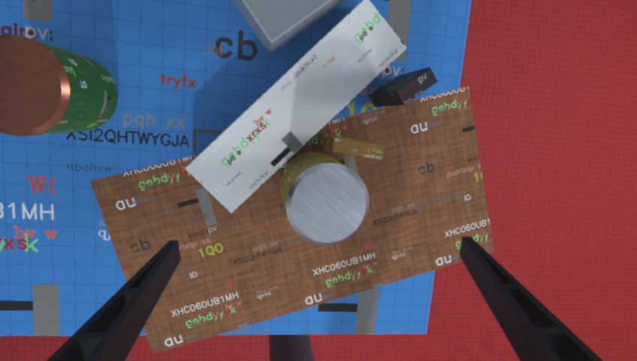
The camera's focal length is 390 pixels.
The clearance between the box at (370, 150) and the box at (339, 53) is 0.01 m.
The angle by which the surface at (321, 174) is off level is 0 degrees.
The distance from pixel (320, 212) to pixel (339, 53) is 0.16 m.
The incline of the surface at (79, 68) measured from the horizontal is 90 degrees.
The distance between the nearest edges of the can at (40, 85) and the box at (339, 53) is 0.09 m.
